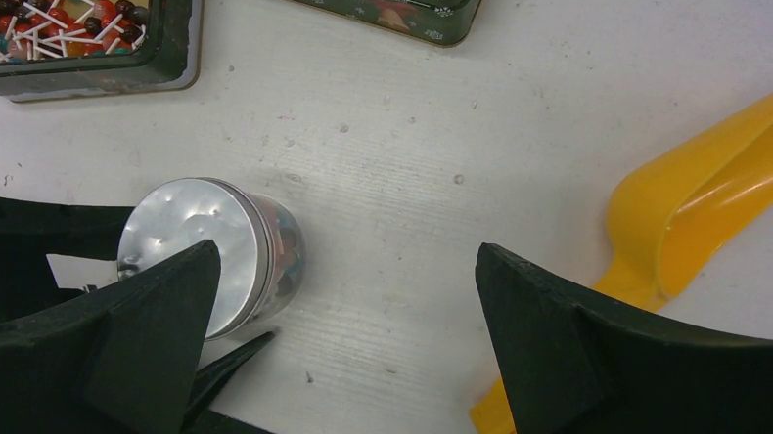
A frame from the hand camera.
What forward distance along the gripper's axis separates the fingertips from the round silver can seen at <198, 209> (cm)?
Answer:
4.8cm
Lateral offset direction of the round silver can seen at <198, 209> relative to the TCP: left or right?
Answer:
Left
